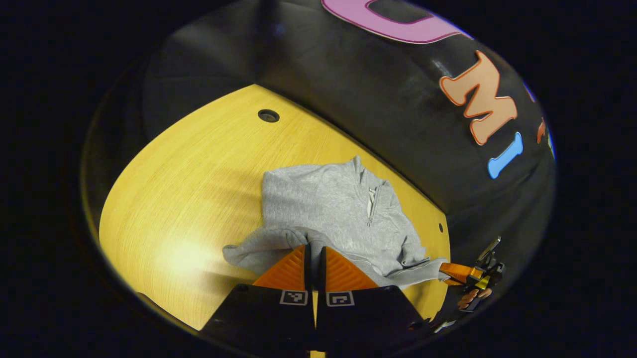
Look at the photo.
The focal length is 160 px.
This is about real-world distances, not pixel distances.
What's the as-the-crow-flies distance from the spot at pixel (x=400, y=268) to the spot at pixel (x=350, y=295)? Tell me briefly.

Roughly 28.1 centimeters in a straight line.

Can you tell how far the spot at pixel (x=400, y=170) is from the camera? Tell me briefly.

Around 50.5 centimeters.

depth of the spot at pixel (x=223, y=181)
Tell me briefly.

Approximately 20.4 centimeters.

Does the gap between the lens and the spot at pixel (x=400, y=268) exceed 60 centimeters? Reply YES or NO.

NO

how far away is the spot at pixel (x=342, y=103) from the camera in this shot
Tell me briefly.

I'd say 35.9 centimeters.

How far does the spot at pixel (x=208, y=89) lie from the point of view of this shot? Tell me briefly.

The depth is 27.4 centimeters.

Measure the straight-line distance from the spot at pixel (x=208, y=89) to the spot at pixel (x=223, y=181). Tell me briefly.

Looks like 31.9 centimeters.

